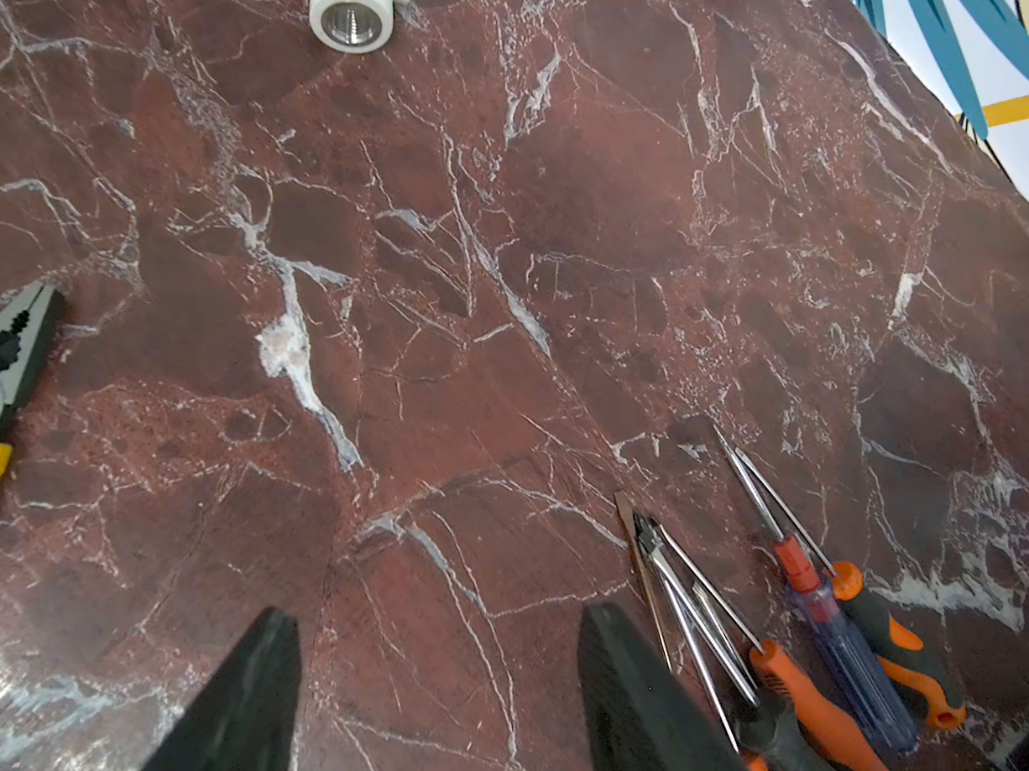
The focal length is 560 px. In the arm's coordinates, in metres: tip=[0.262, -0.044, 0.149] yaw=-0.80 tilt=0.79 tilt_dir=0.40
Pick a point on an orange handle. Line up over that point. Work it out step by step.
Orange handle: pixel (828, 724)
Where the gripper would land: (316, 536)
Offset right in the image ~ 0.224 m
Offset up in the image ~ -0.078 m
Image right, in the arm's axes = (cos(yaw), sin(yaw)) = (cos(-0.80), sin(-0.80)) = (0.697, -0.717)
Image up, in the arm's axes = (-sin(yaw), cos(yaw)) = (0.717, 0.697)
Move = offset right * image right + offset up * image up = 0.224 * (0.697, -0.717) + (-0.078) * (0.717, 0.697) = (0.100, -0.215) m
Target = tip + move = (0.262, -0.044) + (0.100, -0.215) = (0.362, -0.259) m
Length of the move = sqrt(0.100**2 + (-0.215)**2) = 0.237 m
Lined up before moving (within 0.02 m)? 0.237 >= 0.02, so no
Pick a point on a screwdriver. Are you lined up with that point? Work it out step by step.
Screwdriver: pixel (845, 651)
Where the gripper would land: (316, 536)
Offset right in the image ~ 0.243 m
Offset up in the image ~ -0.054 m
Image right, in the arm's axes = (cos(yaw), sin(yaw)) = (cos(-0.80), sin(-0.80)) = (0.697, -0.717)
Image up, in the arm's axes = (-sin(yaw), cos(yaw)) = (0.717, 0.697)
Move = offset right * image right + offset up * image up = 0.243 * (0.697, -0.717) + (-0.054) * (0.717, 0.697) = (0.131, -0.212) m
Target = tip + move = (0.262, -0.044) + (0.131, -0.212) = (0.393, -0.256) m
Length of the move = sqrt(0.131**2 + (-0.212)**2) = 0.249 m
Lined up (within 0.02 m)? 0.249 >= 0.02, so no
